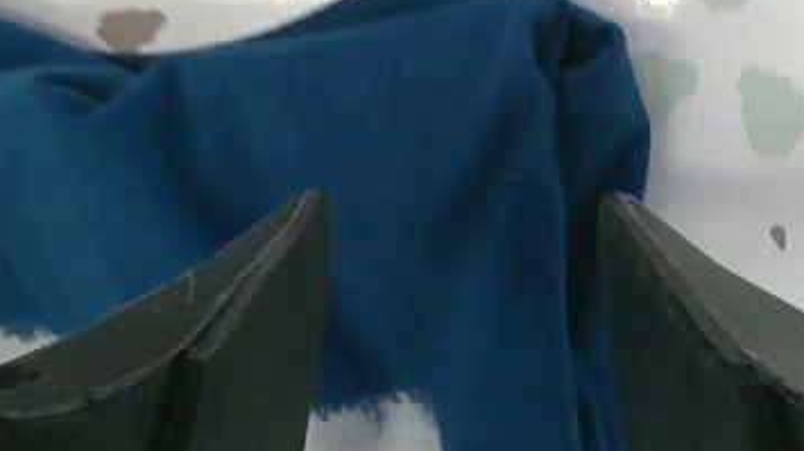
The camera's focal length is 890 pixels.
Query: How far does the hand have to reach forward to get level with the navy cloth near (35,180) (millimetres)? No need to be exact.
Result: 27
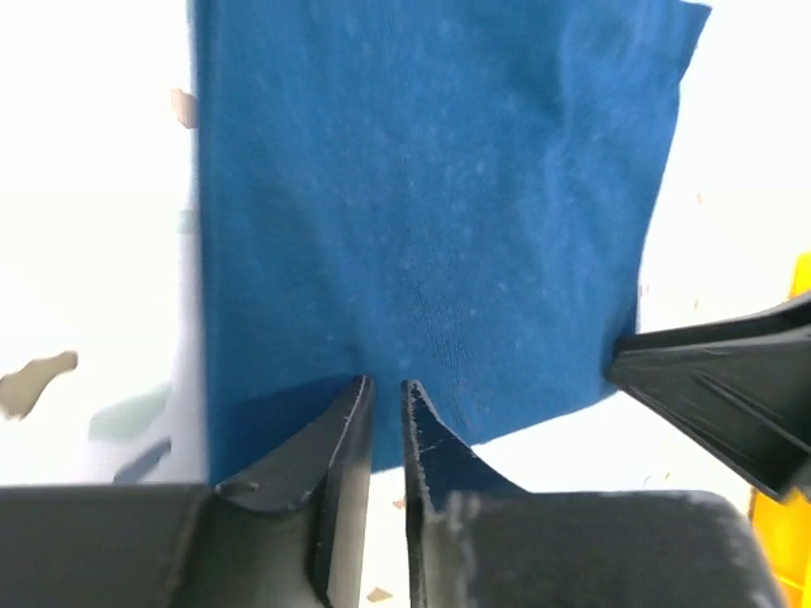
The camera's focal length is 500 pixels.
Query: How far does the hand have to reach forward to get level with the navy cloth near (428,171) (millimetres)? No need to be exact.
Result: 69
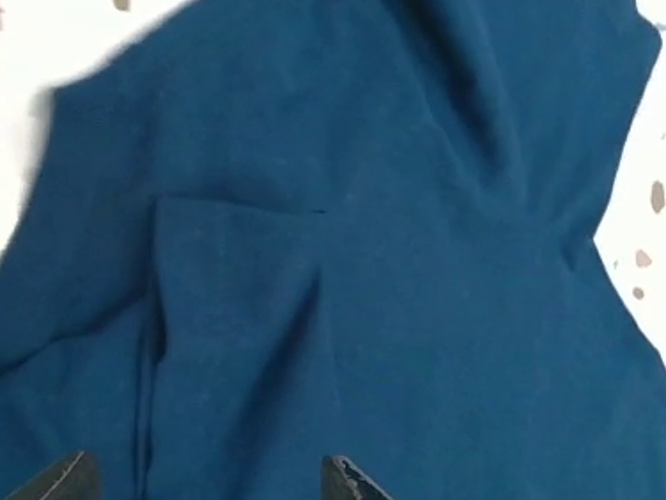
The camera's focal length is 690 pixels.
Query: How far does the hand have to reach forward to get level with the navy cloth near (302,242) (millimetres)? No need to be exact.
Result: 131
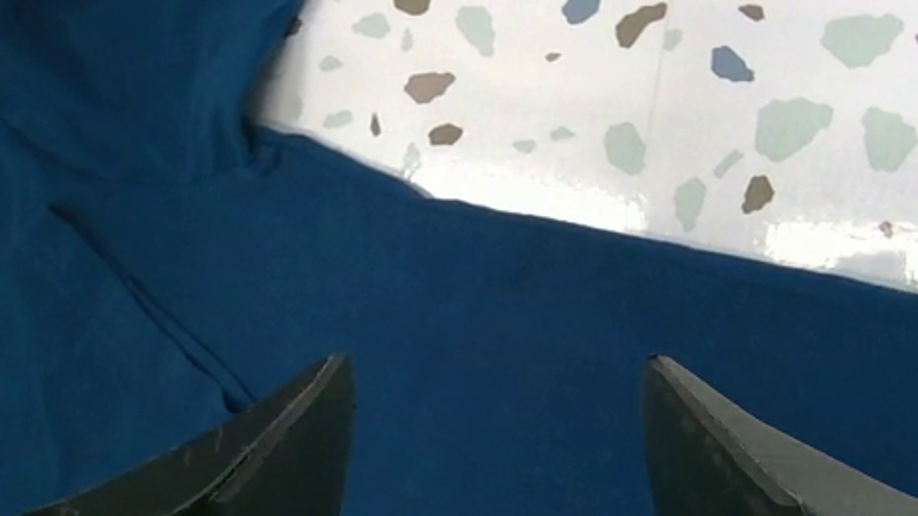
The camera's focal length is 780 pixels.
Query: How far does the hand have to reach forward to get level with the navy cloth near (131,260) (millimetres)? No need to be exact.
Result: 153
